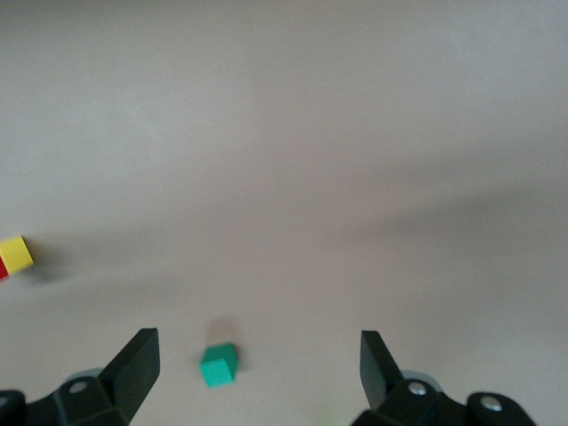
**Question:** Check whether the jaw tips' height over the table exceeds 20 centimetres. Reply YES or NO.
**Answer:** YES

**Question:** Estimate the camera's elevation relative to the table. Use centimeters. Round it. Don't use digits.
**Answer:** Fifty-three centimetres

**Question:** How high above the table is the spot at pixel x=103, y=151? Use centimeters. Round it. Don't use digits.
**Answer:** Zero centimetres

